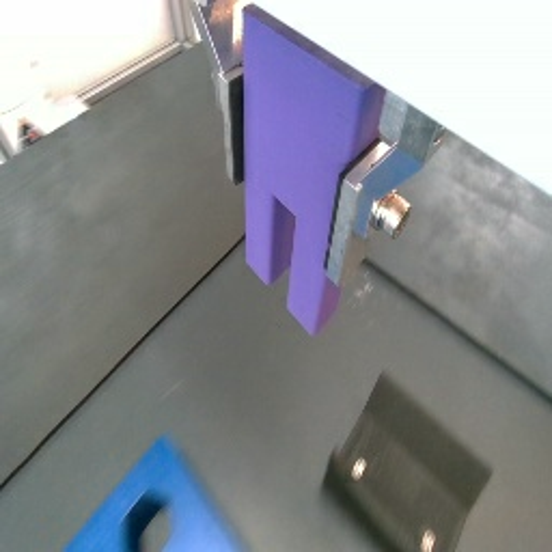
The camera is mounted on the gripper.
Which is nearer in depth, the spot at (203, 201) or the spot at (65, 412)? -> The spot at (65, 412)
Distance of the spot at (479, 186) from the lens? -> 0.41 meters
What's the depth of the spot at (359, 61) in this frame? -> 0.08 meters
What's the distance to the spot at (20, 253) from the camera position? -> 0.36 meters
